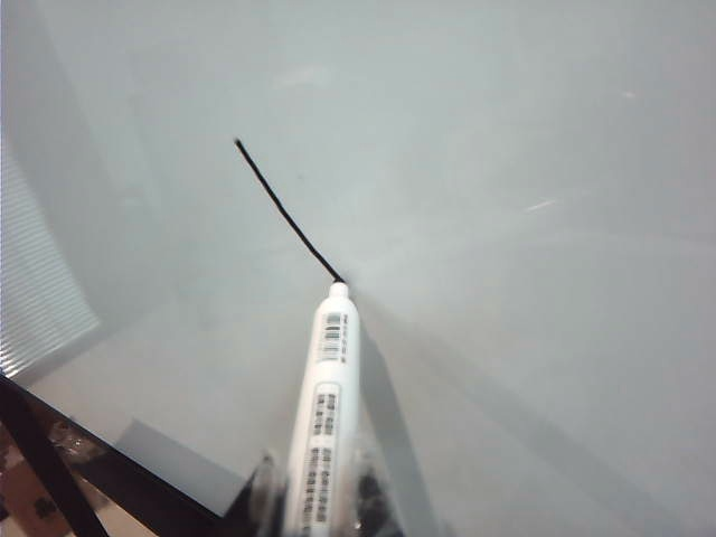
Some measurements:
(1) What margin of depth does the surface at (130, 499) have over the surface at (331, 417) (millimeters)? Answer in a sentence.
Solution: The surface at (130, 499) sits 355 mm further back.
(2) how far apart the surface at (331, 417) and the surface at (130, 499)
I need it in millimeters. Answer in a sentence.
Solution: My estimate is 448 mm.
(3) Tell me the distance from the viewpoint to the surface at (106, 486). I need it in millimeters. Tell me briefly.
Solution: Somewhere near 489 mm.
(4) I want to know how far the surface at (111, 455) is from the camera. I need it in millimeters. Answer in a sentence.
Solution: The depth is 525 mm.
